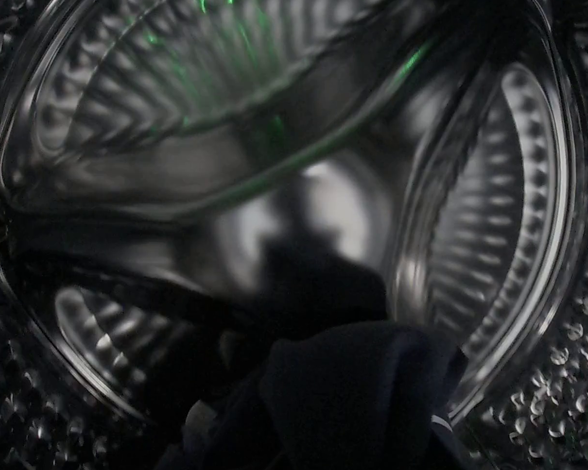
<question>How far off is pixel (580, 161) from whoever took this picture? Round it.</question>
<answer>13 cm.</answer>
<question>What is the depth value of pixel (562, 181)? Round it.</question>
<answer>16 cm.</answer>
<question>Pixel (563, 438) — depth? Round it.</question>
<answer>9 cm.</answer>
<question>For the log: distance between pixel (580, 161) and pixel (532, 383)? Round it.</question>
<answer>23 cm.</answer>
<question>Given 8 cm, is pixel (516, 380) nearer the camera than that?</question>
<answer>Nope.</answer>
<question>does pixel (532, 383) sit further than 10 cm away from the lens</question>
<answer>Yep.</answer>
